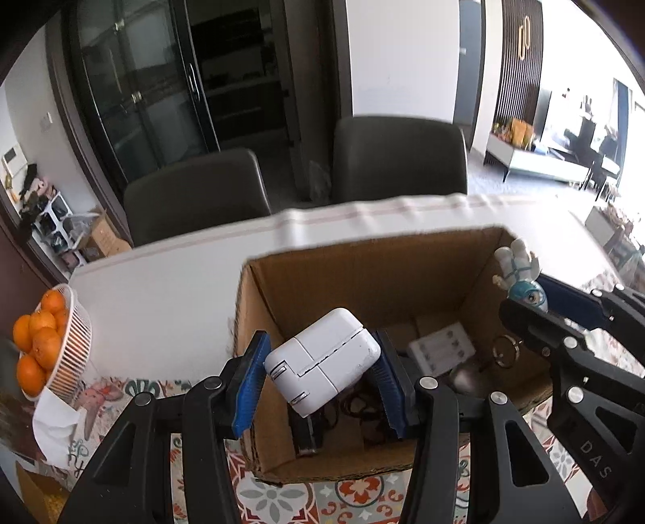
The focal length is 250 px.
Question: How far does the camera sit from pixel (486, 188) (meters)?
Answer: ~1.78 m

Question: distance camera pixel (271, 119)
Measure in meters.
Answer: ~2.51 m

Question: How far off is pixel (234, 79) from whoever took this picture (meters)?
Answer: ~2.17 m

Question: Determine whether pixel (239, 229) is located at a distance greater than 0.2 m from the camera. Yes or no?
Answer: Yes

